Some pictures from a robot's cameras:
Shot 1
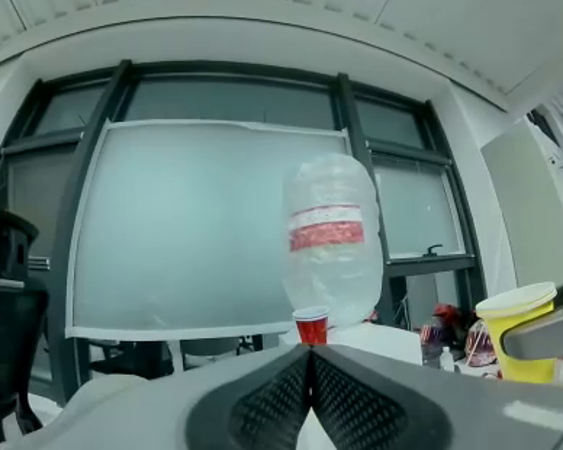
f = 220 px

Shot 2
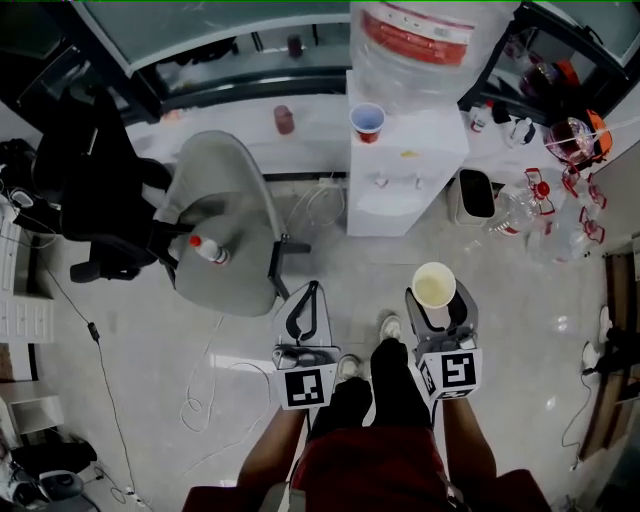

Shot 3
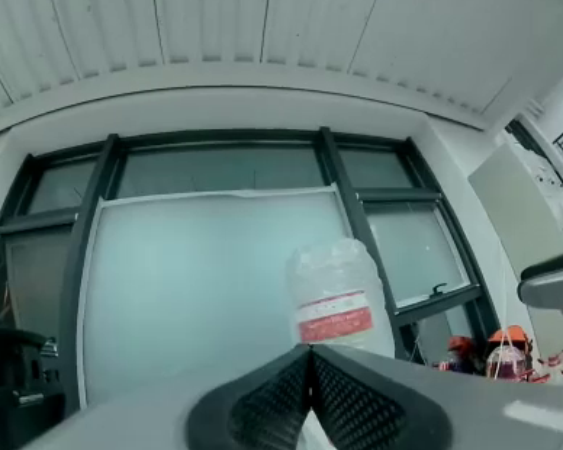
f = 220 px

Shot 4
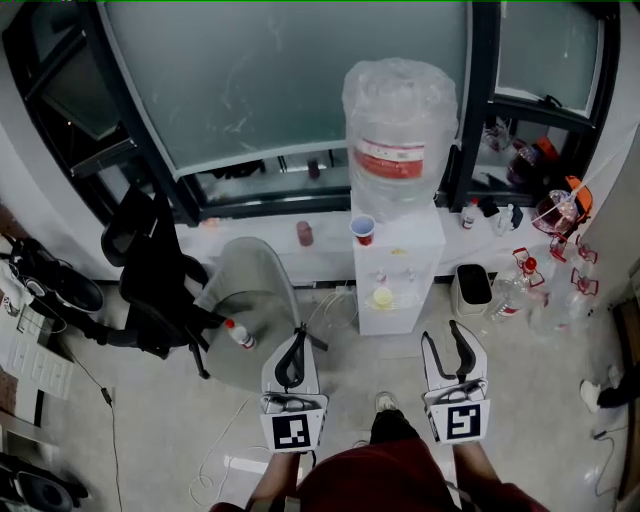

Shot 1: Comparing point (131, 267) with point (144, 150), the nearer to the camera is point (131, 267).
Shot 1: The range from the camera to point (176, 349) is 1.545 m.
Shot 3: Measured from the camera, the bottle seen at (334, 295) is 0.505 m away.
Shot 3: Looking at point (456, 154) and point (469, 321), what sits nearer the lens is point (469, 321).
